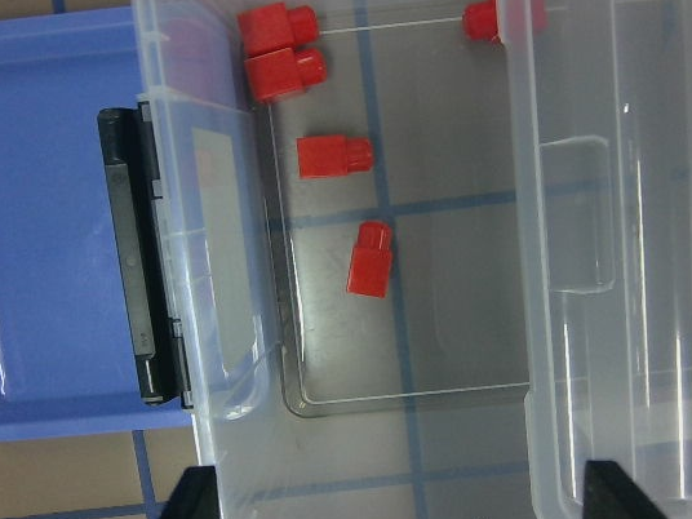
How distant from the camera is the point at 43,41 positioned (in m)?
0.465

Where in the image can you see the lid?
(504, 13)

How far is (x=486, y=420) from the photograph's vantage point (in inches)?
20.10

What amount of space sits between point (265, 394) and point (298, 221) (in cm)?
14.2

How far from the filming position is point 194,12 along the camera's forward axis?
0.372 metres

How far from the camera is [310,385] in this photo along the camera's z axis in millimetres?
511

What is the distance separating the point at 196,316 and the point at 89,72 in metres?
0.266

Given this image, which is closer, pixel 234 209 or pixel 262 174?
pixel 234 209

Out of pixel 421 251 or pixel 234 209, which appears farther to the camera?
pixel 421 251

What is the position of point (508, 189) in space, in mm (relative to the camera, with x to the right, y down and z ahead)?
(133, -58, 490)

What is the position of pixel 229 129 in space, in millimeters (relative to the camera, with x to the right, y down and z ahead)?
(-81, -90, 416)

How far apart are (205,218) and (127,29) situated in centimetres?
20.4

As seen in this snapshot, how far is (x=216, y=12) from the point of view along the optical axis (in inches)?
16.42

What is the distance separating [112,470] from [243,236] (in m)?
0.260

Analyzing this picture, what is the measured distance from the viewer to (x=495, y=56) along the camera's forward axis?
476 millimetres

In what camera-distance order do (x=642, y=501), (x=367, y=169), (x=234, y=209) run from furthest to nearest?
(x=367, y=169)
(x=234, y=209)
(x=642, y=501)

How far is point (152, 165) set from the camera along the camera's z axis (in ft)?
1.094

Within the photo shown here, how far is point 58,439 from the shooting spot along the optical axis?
1.712 ft
